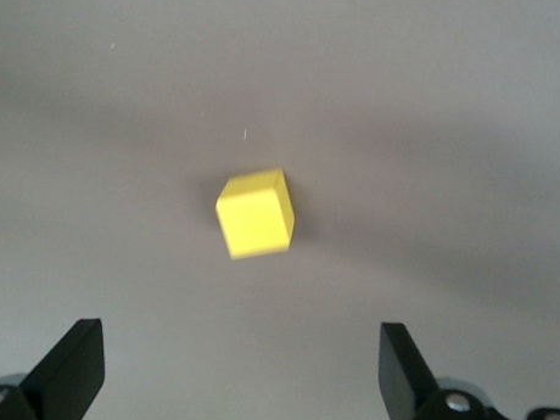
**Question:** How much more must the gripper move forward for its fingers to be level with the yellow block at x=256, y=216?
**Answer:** 20.1cm or so.

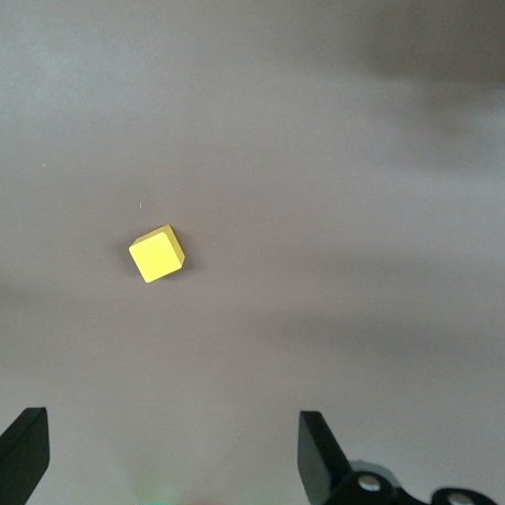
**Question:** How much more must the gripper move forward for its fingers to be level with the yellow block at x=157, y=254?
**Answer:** 35.3cm or so.

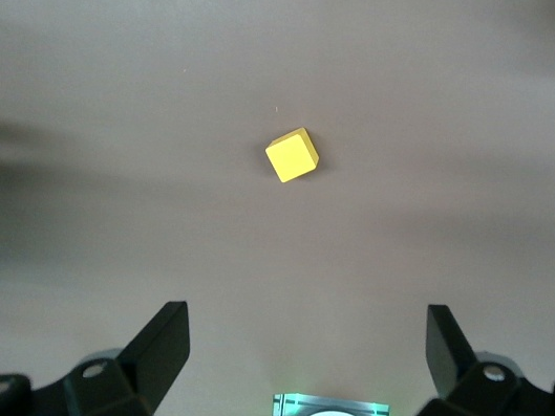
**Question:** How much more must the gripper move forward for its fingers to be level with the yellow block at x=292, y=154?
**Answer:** 35.3cm or so.

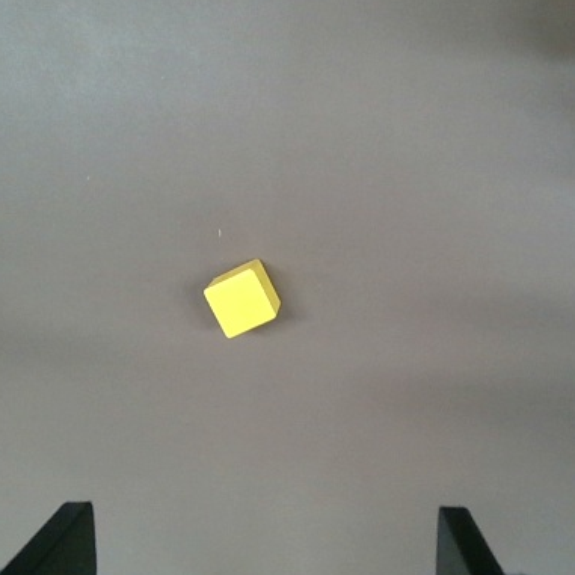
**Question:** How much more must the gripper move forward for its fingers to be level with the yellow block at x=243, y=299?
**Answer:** 35.4cm or so.

